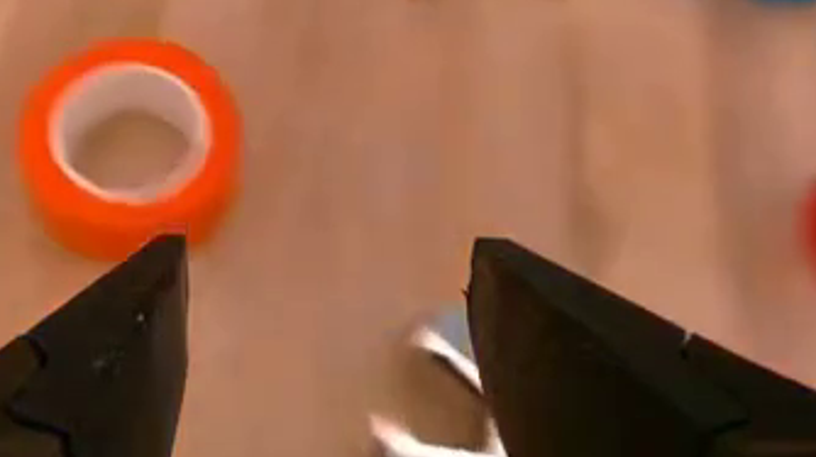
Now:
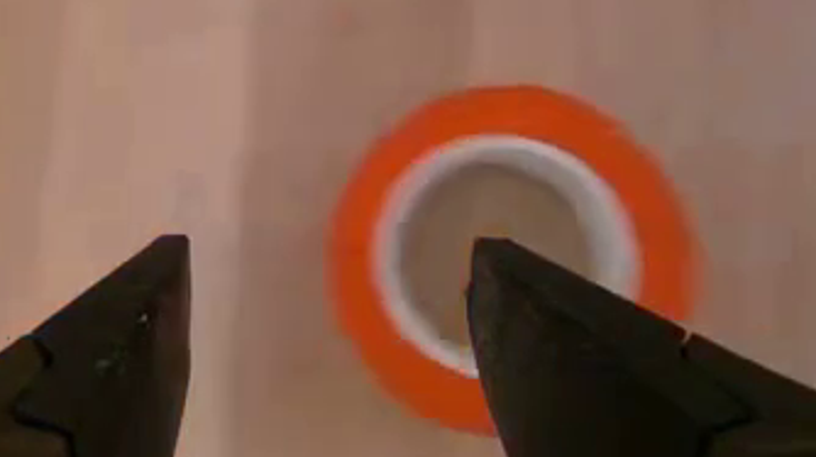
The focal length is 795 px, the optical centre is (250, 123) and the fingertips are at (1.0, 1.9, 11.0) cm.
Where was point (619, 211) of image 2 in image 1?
[204, 116]
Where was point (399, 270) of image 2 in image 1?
[63, 127]
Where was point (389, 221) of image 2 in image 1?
[65, 100]
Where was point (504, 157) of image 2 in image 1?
[144, 76]
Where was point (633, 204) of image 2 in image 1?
[214, 113]
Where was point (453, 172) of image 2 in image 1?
[111, 79]
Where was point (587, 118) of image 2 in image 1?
[198, 64]
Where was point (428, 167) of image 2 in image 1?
[100, 82]
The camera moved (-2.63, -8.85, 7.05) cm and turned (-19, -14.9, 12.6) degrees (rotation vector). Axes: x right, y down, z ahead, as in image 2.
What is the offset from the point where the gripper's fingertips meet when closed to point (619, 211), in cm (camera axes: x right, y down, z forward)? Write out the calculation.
Same point in image 1: (204, 116)
Lens distortion: small
Corrected for the turn = (204, 116) rotated by (19, 14.9, -12.6) degrees = (385, -173)
Shift in y = -173 − 211 = -384 px
Pixels from centre = -173 − 123 = -296 px
Depth = (focal length × move down − pixels from centre × move ahead) / shift = (795 × (-8.85) − (-296) × 7.05) / (-384) = (-7035.75 − (-2086.8)) / (-384) = -4948.95 / (-384) = 12.9 cm
Right of the camera = (x − centre x) × depth / focal length = (619 − 250) × 12.9 / 795 = 6.0 cm
Down from the camera = (y − centre y) × depth / focal length = (211 − 123) × 12.9 / 795 = 1.4 cm
Offset = (right, down, depth) − fingertips = (6.0, 1.4, 12.9) − (1.0, 1.9, 11.0) = (5.0, -0.5, 1.9) cm
Would the fingertips close on that exact spot? no
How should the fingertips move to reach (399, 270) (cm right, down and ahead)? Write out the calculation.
Same point in image 1: (63, 127)
Lens distortion: small
Corrected for the turn = (63, 127) rotated by (19, 14.9, -12.6) degrees = (245, -122)
Shift in y = -122 − 270 = -392 px
Pixels from centre = -122 − 123 = -245 px
Depth = (focal length × move down − pixels from centre × move ahead) / shift = (795 × (-8.85) − (-245) × 7.05) / (-392) = (-7035.75 − (-1727.25)) / (-392) = -5308.5 / (-392) = 13.5 cm
Right of the camera = (x − centre x) × depth / focal length = (399 − 250) × 13.5 / 795 = 2.5 cm
Down from the camera = (y − centre y) × depth / focal length = (270 − 123) × 13.5 / 795 = 2.5 cm
Offset = (right, down, depth) − fingertips = (2.5, 2.5, 13.5) − (1.0, 1.9, 11.0) = (1.5, 0.6, 2.5) cm
Would the fingertips close on that exact spot? no
